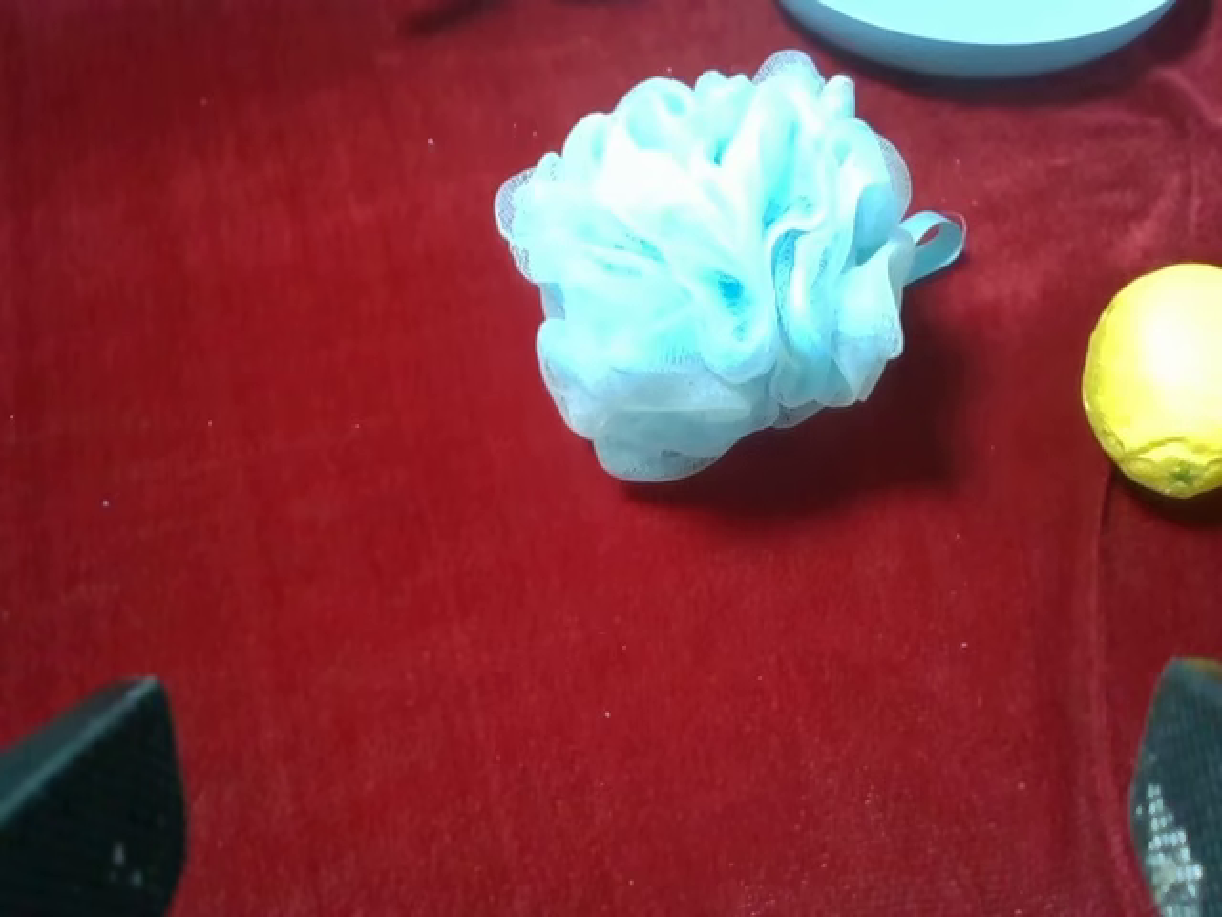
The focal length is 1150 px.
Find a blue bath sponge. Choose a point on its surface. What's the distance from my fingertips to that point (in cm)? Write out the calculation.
Where the fingertips would meet: pixel (653, 749), depth ≈ 12.4 cm
Blue bath sponge: pixel (718, 258), depth ≈ 33.5 cm
Forward = object depth - fingertip depth = 33.5 - 12.4 = 21.1 cm
Right of the fingertips ≈ 2.5 cm
Down from the fingertips ≈ -9.0 cm
Distance = sqrt(forward^2 + right^2 + down^2) = sqrt(21.1^2 + 2.5^2 + (-9.0)^2) = 23.1 cm
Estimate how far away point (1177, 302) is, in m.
0.38
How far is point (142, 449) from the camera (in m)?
0.42
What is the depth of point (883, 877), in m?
0.34
